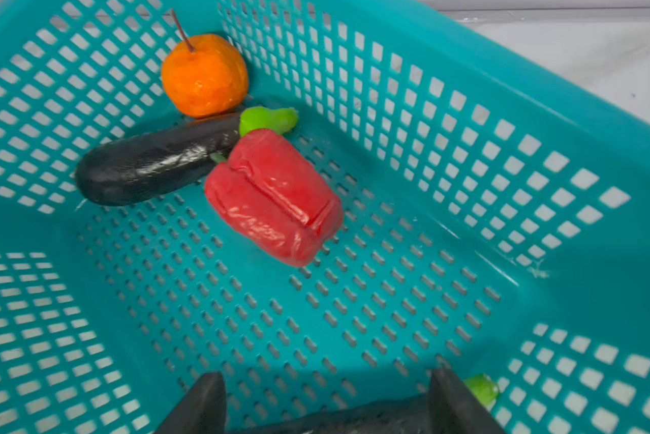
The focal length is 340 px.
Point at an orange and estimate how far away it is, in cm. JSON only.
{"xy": [204, 76], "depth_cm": 23.2}
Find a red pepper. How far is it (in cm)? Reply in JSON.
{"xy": [269, 192], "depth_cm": 18.2}
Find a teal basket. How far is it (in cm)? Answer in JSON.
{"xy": [550, 251], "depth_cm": 15.9}
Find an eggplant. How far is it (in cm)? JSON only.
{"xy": [150, 165], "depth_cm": 22.8}
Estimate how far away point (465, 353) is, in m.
0.188
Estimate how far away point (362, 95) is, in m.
0.187
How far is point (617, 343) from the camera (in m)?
0.129
